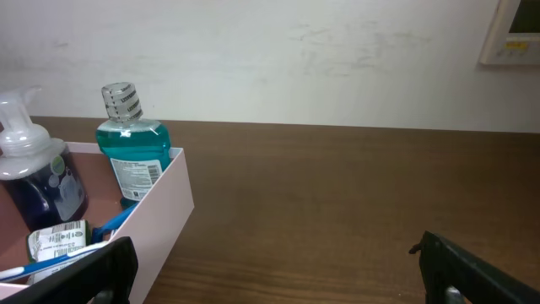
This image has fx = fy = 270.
Prompt: Distance from camera to the point at [440, 222] minus distance to the point at [119, 274]: what is it?
Response: 26.5 centimeters.

Prompt: How far into the scene is the point at [330, 203], counting from the camera?
Response: 37.9 centimeters.

Prompt: Estimate how far from the lens the point at [55, 217] is.
Response: 31.3 centimeters.

Prompt: Could you estimate how far the point at [501, 148] is from the camera?
Response: 51.6 centimeters.

Prompt: For this image, determine the depth of the point at [64, 212].
Response: 32.4 centimeters.

